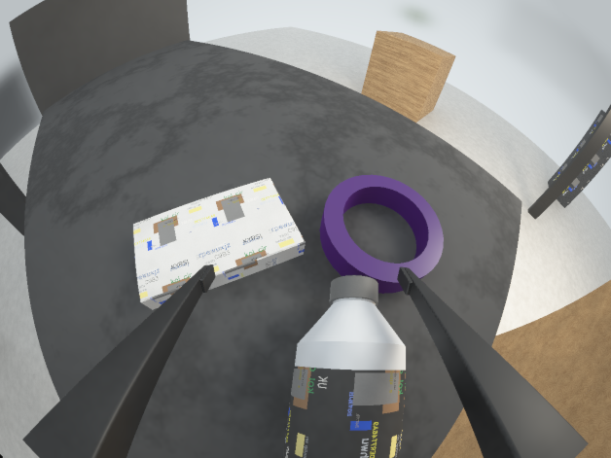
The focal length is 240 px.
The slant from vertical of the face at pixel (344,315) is 47°.
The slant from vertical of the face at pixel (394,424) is 54°.
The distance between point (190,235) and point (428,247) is 186 millimeters.
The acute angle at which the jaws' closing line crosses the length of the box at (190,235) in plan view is 27°.
